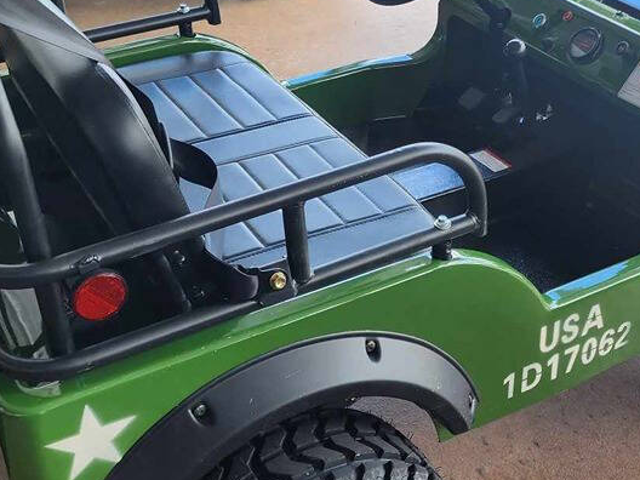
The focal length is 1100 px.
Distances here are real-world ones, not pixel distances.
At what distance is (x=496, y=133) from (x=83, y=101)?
1508mm

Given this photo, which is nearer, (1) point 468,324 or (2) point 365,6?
(1) point 468,324

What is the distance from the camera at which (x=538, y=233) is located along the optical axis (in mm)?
2684

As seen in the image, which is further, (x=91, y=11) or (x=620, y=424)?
(x=91, y=11)

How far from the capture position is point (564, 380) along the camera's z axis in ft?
7.16

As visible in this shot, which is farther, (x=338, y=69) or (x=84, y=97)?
(x=338, y=69)

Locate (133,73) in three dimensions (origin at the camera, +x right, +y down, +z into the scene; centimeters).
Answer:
(-43, -39, 258)

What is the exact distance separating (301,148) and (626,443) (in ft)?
3.37

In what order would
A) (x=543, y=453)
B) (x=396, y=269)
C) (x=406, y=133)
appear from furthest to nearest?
(x=406, y=133)
(x=543, y=453)
(x=396, y=269)

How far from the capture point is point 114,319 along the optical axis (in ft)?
5.89

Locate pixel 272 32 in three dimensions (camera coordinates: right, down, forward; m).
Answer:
(-0.19, -0.84, 4.50)

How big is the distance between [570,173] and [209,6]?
38.1 inches

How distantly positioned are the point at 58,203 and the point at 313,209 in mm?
470

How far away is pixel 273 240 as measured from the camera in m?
2.01

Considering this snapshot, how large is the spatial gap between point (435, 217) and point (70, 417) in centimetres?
97

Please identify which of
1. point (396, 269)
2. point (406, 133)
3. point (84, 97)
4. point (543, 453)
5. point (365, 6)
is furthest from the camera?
point (365, 6)

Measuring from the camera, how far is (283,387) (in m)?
1.72

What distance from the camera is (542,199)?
2.73 m

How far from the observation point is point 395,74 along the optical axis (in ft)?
9.61

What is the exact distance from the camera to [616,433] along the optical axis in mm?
2543

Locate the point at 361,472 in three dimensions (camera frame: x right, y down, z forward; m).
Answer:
(0.07, 0.38, 1.78)

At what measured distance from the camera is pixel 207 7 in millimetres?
2631

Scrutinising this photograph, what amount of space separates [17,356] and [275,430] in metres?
0.45
